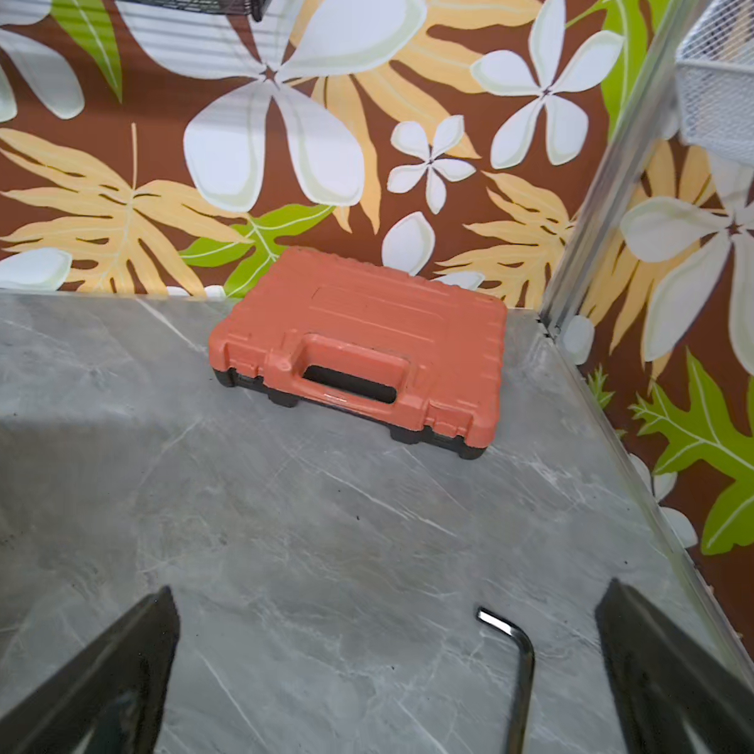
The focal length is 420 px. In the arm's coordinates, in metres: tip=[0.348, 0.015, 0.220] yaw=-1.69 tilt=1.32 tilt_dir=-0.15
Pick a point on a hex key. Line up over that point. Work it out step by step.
Hex key: pixel (519, 713)
Going straight down, the gripper lands: below the image
Offset right in the image ≈ 0.106 m
Offset up in the image ≈ 0.030 m
Image right, in the arm's axes = (cos(yaw), sin(yaw)) = (cos(-1.69), sin(-1.69)) = (-0.119, -0.993)
Image up, in the arm's axes = (-sin(yaw), cos(yaw)) = (0.993, -0.119)
Move = offset right × image right + offset up × image up = 0.106 × (-0.119, -0.993) + 0.030 × (0.993, -0.119) = (0.017, -0.109) m
Target = tip + move = (0.348, 0.015) + (0.017, -0.109) = (0.365, -0.094) m
Length of the move = √(0.017² + (-0.109)²) = 0.110 m
Already lined up (within 0.02 m)? 0.110 ≥ 0.02, so no
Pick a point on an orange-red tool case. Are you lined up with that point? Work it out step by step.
Orange-red tool case: pixel (373, 341)
Going straight down, the gripper lands: below the image
Offset right in the image ≈ 0.008 m
Offset up in the image ≈ 0.279 m
Image right, in the arm's axes = (cos(yaw), sin(yaw)) = (cos(-1.69), sin(-1.69)) = (-0.119, -0.993)
Image up, in the arm's axes = (-sin(yaw), cos(yaw)) = (0.993, -0.119)
Move = offset right × image right + offset up × image up = 0.008 × (-0.119, -0.993) + 0.279 × (0.993, -0.119) = (0.276, -0.041) m
Target = tip + move = (0.348, 0.015) + (0.276, -0.041) = (0.624, -0.026) m
Length of the move = √(0.276² + (-0.041)²) = 0.279 m
Lined up (within 0.02 m)? 0.279 ≥ 0.02, so no
